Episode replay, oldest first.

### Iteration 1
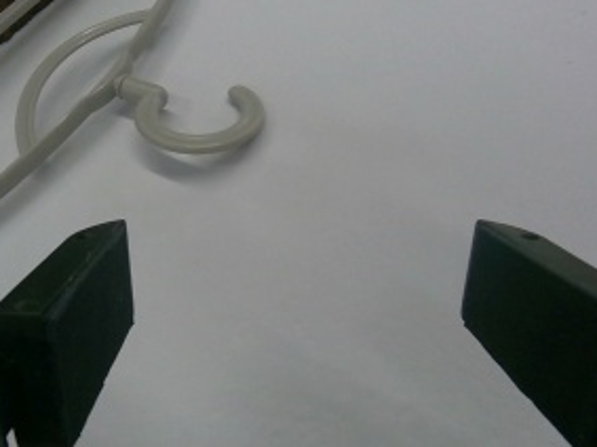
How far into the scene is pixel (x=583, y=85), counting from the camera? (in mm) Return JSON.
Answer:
{"value_mm": 239}
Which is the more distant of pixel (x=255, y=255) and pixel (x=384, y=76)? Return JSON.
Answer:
{"value": "pixel (x=384, y=76)"}
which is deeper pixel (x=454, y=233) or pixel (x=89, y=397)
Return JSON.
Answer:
{"value": "pixel (x=454, y=233)"}

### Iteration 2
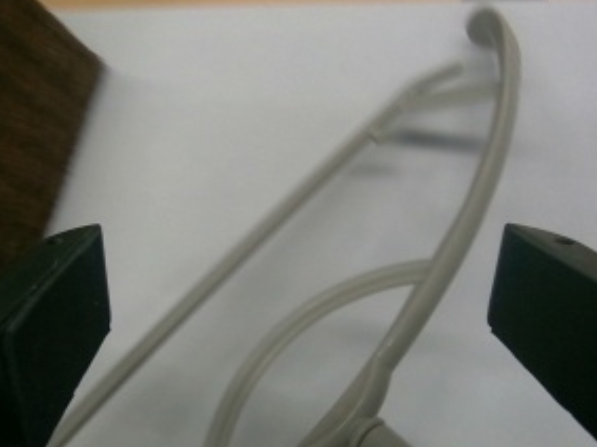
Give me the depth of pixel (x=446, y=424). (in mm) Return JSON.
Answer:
{"value_mm": 226}
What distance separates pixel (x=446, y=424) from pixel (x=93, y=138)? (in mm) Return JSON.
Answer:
{"value_mm": 283}
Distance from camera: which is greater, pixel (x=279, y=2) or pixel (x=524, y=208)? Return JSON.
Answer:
{"value": "pixel (x=279, y=2)"}
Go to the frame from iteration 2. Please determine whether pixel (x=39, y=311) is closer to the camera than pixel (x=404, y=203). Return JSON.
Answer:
{"value": true}
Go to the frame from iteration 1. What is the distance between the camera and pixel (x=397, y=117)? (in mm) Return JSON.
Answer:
{"value_mm": 237}
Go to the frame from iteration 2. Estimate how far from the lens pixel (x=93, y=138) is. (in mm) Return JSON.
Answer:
{"value_mm": 315}
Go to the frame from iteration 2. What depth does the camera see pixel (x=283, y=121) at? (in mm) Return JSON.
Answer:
{"value_mm": 288}
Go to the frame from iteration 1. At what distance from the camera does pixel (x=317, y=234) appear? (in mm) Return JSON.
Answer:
{"value_mm": 207}
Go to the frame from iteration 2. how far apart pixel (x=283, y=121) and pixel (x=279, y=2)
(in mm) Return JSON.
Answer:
{"value_mm": 92}
